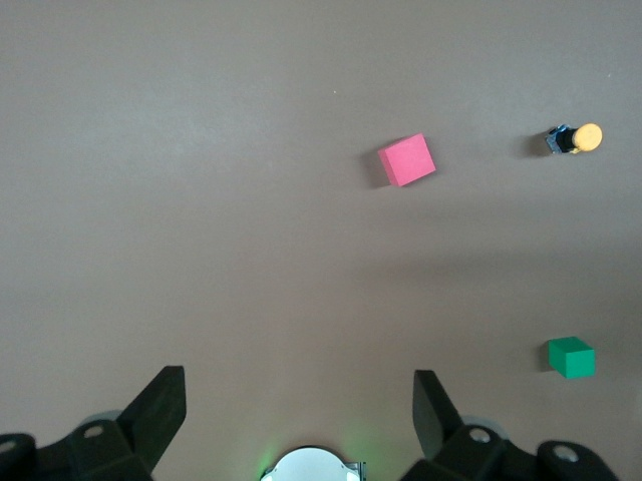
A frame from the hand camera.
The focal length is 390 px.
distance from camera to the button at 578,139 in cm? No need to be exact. It's 55 centimetres away.
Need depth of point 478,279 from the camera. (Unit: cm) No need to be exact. Somewhere near 67 centimetres.
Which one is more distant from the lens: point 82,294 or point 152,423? Point 82,294 is farther.
